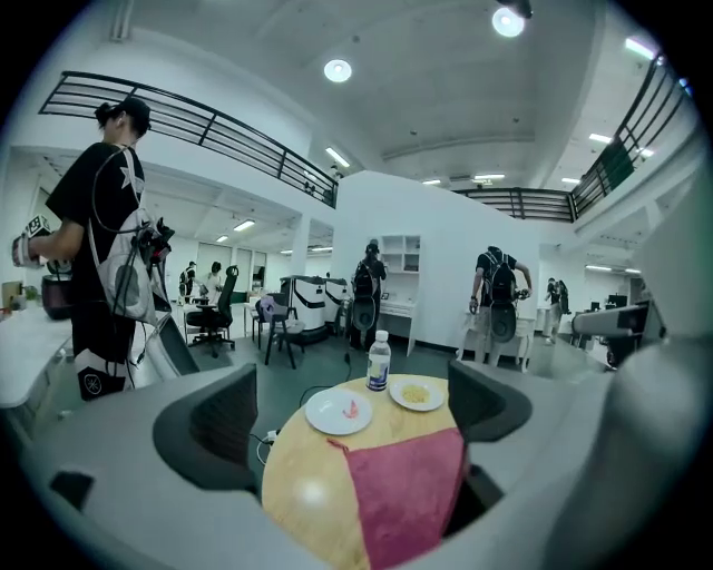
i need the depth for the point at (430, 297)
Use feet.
From where the picture was taken, the point at (430, 297) is about 8.7 ft away.
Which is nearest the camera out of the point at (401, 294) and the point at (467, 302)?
Between the point at (401, 294) and the point at (467, 302), the one that comes first in depth is the point at (467, 302).
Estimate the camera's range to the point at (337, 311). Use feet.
From the lens, the point at (337, 311) is about 10.1 ft away.
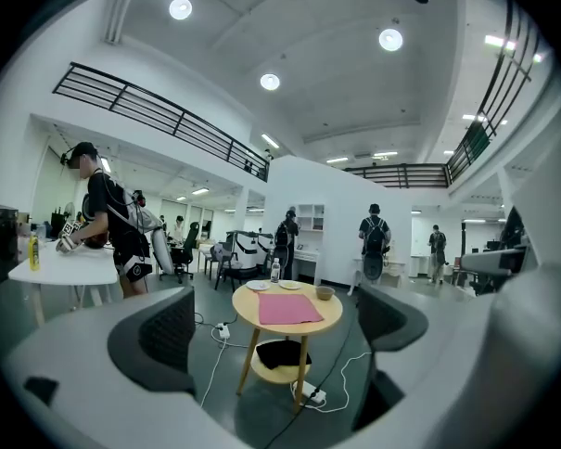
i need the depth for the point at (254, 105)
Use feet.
From where the picture was taken, the point at (254, 105) is about 12.4 ft away.
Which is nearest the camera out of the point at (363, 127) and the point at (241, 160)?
Between the point at (363, 127) and the point at (241, 160), the one that comes first in depth is the point at (241, 160).
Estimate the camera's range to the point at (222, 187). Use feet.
From the lens, the point at (222, 187) is about 13.5 ft away.
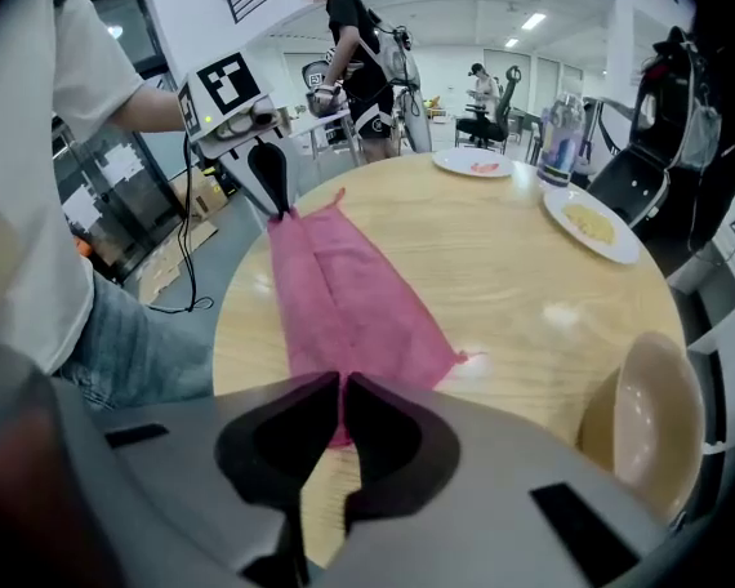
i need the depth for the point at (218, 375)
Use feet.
From where the picture was taken, the point at (218, 375) is about 0.5 ft away.
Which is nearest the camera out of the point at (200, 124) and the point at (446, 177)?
Between the point at (200, 124) and the point at (446, 177), the one that comes first in depth is the point at (200, 124).
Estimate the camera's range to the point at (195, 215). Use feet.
From the lens, the point at (195, 215) is about 6.9 ft away.
